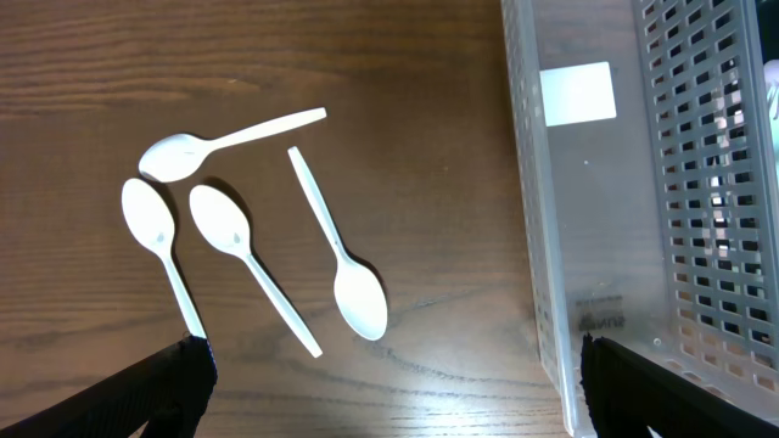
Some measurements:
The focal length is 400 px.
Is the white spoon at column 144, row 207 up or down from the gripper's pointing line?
down
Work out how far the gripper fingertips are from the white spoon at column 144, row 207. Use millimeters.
roughly 313 millimetres
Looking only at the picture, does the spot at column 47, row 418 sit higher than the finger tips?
no
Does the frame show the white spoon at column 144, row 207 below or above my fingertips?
above
